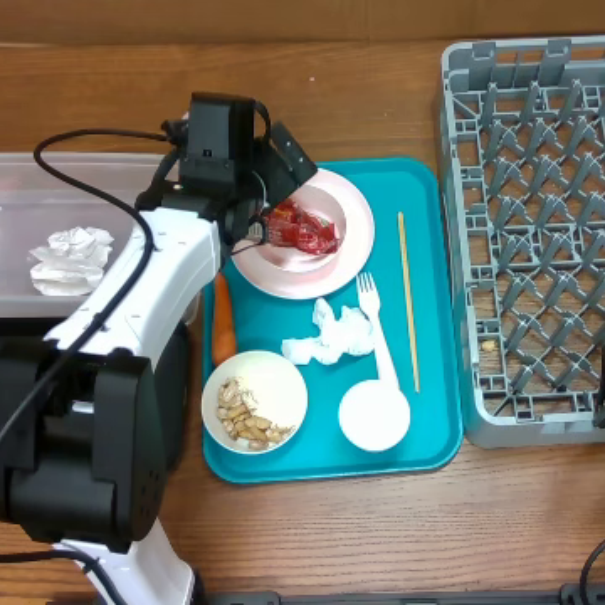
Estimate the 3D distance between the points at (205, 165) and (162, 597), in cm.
36.6
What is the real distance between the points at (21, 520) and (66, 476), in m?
0.043
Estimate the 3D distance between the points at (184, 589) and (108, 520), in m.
0.229
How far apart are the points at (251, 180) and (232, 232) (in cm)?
12.5
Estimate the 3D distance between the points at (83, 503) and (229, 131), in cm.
34.1
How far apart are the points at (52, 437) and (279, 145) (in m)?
0.418
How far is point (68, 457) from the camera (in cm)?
47.7
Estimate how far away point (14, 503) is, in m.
0.471
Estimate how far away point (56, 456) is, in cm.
47.8
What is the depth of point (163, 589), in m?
0.629
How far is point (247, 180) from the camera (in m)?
0.743
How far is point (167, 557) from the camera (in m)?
0.630
